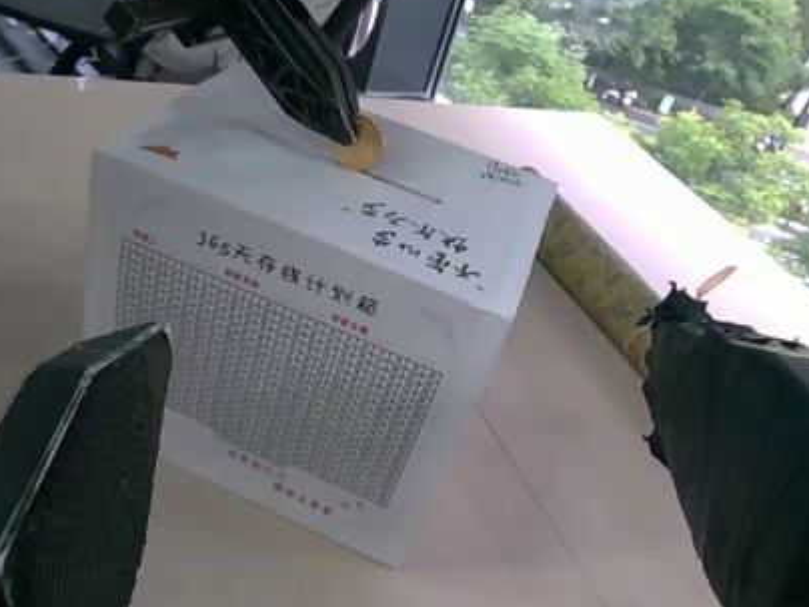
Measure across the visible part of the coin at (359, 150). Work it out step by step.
Real span: about 2.1 cm
Opposite edges: (348, 167), (377, 126)
Apparent span = sqrt((377 - 348)^2 + (167 - 126)^2) = 50 px
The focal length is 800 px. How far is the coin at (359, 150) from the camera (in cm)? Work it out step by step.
Distance = focal length * real span / apparent span = 800 * 2.1 / 50 = 33.6 cm
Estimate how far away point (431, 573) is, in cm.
34.6
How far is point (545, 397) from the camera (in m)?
0.45
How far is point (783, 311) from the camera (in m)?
0.58
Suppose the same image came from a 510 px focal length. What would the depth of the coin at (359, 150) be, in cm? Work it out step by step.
Distance = focal length * real span / apparent span = 510 * 2.1 / 50 = 21.4 cm
